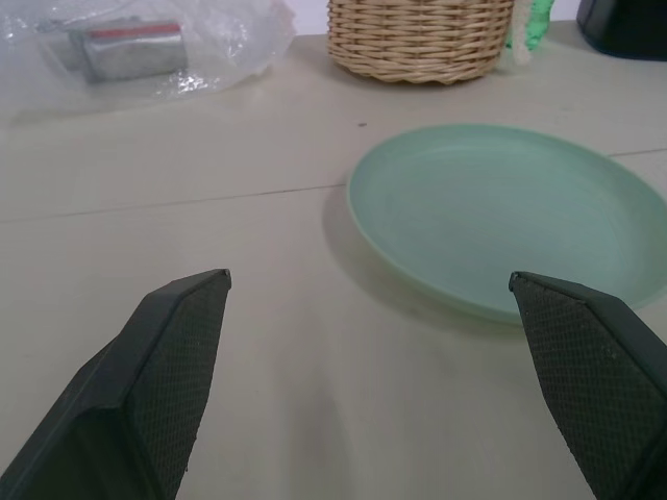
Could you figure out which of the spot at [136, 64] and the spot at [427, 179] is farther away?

spot at [136, 64]

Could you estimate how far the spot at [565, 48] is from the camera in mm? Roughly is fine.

527

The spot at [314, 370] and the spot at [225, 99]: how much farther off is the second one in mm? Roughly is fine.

232

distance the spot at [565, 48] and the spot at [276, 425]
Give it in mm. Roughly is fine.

589

